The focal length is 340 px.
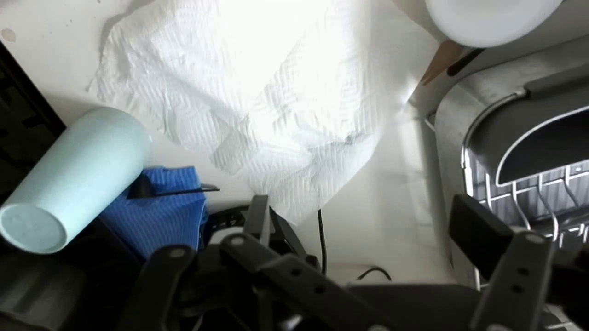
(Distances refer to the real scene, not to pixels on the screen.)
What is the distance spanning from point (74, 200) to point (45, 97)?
0.170 m

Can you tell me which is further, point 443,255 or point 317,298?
point 443,255

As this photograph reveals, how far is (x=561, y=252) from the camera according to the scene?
11.6 cm

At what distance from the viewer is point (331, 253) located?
538mm

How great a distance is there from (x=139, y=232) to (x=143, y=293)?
432 millimetres

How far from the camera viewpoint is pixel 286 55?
1.211 ft

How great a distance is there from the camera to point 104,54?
364 mm

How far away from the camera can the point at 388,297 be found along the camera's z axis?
91mm

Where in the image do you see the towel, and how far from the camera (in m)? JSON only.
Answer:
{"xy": [313, 115], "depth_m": 0.406}

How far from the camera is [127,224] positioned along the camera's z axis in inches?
18.42

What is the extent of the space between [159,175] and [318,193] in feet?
0.692

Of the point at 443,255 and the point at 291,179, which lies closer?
the point at 291,179

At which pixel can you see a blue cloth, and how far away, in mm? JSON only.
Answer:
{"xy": [156, 216], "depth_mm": 468}

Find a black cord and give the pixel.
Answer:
(322,239)

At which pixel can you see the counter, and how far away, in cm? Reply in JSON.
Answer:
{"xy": [395, 239], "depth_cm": 52.7}

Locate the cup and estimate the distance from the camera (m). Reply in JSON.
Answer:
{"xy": [78, 179], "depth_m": 0.308}

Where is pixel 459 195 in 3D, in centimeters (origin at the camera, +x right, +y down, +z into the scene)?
(7.4, 1.3, 15.3)

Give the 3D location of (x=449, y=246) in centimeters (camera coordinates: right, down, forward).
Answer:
(24.2, 12.5, 53.5)

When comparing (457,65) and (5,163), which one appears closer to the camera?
(457,65)

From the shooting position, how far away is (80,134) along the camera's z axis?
13.78 inches

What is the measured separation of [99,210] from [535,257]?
35.5cm

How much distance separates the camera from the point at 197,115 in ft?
1.327
